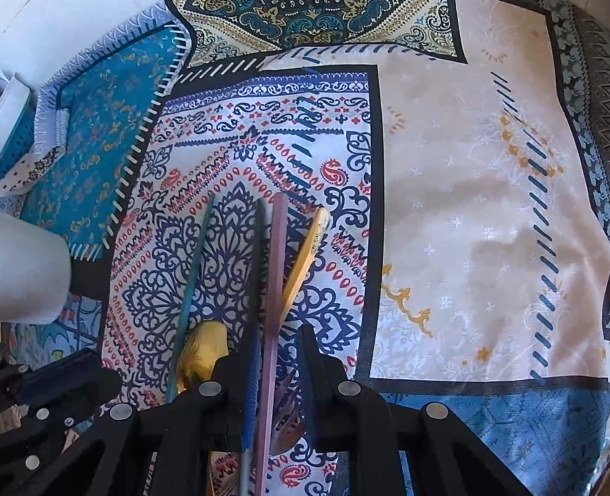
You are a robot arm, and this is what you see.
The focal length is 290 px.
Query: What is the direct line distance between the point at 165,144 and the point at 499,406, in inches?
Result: 10.7
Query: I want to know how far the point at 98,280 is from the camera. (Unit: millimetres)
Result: 168
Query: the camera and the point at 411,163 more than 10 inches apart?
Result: no
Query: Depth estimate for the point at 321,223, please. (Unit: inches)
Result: 5.6
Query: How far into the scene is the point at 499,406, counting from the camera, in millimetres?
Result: 106
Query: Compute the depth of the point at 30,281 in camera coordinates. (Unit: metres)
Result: 0.135
